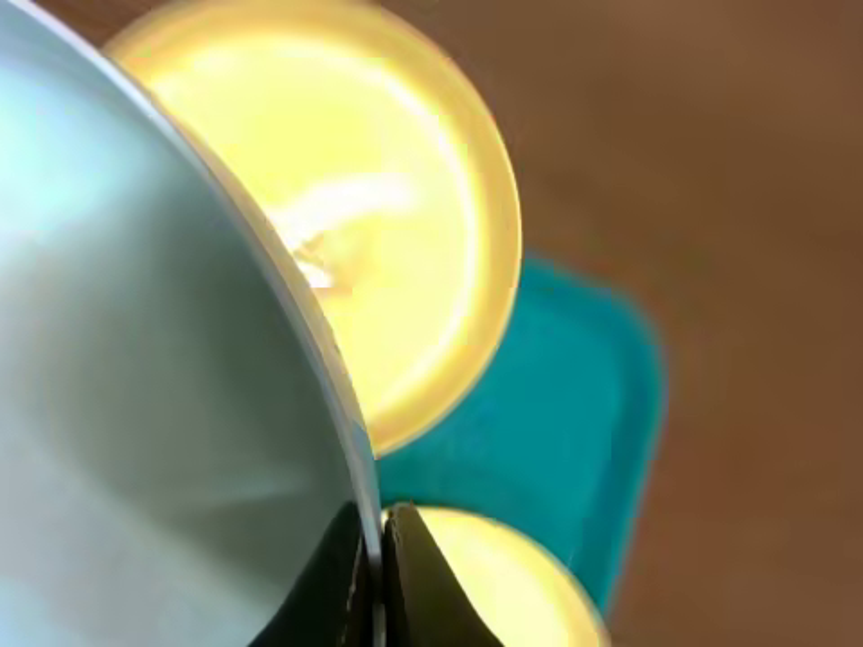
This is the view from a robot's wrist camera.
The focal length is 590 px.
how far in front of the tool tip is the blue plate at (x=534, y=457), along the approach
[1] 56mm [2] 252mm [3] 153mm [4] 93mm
3

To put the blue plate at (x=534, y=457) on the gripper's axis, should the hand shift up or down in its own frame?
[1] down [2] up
1

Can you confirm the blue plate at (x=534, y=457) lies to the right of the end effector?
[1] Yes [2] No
1

